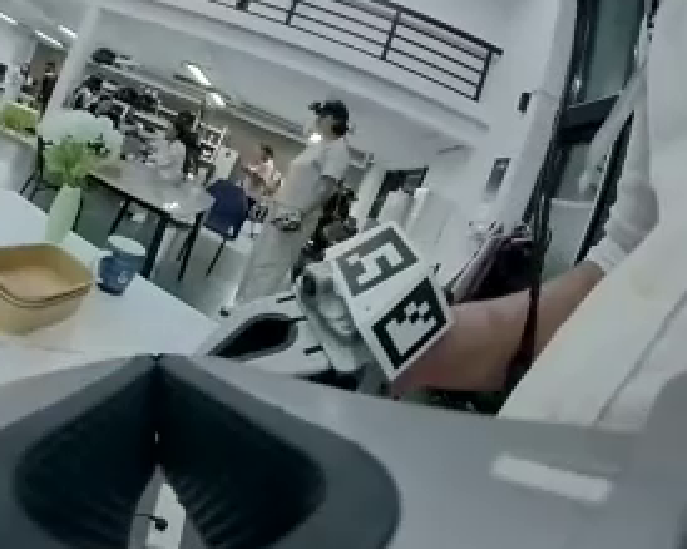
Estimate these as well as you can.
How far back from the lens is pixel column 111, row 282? 59.0 cm
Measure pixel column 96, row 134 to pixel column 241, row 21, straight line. 409.5 cm
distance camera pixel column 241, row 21 366.6 cm
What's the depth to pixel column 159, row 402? 9.9 cm
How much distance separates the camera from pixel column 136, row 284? 68.3 cm
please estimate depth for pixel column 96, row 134 56.6 cm
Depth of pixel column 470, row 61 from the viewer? 433.8 cm
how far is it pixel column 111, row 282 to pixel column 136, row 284 9.3 cm
